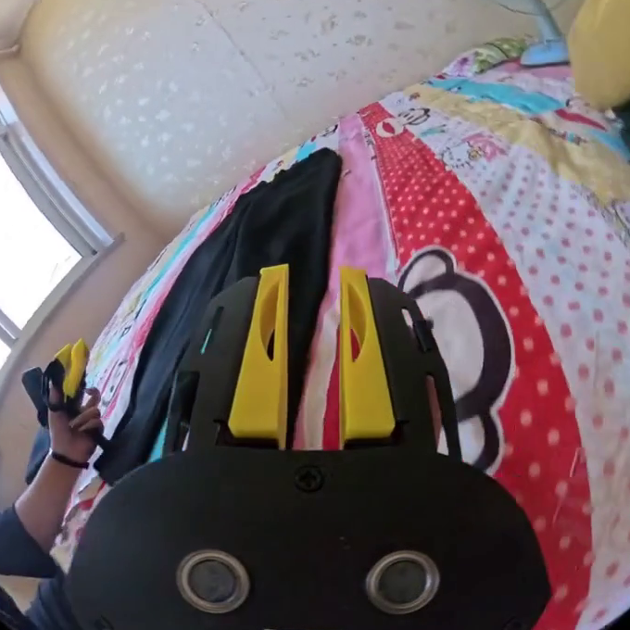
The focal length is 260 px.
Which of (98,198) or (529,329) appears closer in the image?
(529,329)

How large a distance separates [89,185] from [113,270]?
69.1 cm

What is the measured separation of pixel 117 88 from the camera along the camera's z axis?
92.3 cm

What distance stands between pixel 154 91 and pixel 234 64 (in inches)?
21.92

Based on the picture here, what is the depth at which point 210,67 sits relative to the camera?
2.947 ft

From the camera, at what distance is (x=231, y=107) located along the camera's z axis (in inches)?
42.70

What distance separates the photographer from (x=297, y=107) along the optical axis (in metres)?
1.080

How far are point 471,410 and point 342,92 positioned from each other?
146.0 centimetres

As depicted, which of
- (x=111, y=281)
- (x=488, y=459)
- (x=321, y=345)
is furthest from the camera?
(x=111, y=281)

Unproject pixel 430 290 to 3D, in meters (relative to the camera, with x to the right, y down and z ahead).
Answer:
(0.101, -0.019, 0.214)

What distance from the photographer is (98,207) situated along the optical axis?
137.9 centimetres

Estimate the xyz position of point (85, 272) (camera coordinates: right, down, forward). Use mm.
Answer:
(-1510, -222, 1289)

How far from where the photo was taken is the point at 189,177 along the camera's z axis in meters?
1.427

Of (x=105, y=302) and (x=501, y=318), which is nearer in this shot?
(x=501, y=318)

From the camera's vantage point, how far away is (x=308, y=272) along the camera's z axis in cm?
33.5

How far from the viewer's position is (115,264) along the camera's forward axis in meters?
1.479

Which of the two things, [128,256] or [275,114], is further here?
[128,256]

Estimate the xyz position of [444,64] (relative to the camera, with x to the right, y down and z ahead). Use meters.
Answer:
(0.680, -1.225, 0.808)

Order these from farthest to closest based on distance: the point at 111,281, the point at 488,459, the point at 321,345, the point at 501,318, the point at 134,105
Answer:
the point at 111,281 → the point at 134,105 → the point at 321,345 → the point at 501,318 → the point at 488,459

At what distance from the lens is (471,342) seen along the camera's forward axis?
6.48 inches

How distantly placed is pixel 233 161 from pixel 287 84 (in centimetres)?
56.6

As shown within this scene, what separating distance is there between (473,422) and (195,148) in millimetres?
1769

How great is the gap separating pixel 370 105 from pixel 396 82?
188 millimetres
